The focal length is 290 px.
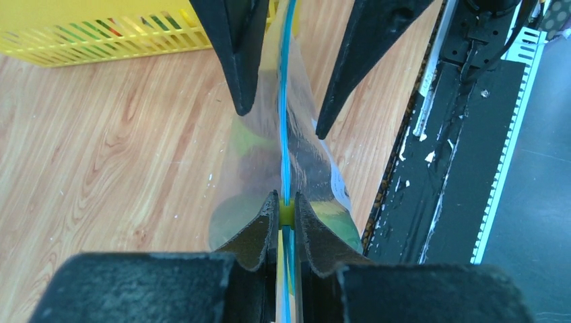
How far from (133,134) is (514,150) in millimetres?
501

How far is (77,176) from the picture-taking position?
0.409m

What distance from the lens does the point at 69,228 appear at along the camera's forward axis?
1.315 ft

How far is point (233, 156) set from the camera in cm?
38.2

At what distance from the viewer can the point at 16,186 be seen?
41.6cm

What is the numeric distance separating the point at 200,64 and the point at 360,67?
13.90 inches

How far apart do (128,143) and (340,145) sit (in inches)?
11.59

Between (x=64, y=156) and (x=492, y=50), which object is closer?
(x=492, y=50)

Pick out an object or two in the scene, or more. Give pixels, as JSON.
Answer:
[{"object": "teal-blue zipper", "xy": [283, 121]}]

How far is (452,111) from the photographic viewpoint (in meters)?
0.370

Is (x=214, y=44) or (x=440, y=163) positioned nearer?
(x=214, y=44)

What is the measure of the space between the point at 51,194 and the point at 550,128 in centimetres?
67.0

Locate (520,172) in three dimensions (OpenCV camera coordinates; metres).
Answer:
(0.281, 0.010, 0.353)

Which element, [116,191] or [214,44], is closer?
[214,44]

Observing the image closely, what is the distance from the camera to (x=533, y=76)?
0.365 m

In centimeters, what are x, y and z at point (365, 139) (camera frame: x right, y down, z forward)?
(9.6, -3.2, 37.8)

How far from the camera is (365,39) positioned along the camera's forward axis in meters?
0.099

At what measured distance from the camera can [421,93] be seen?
1.240ft
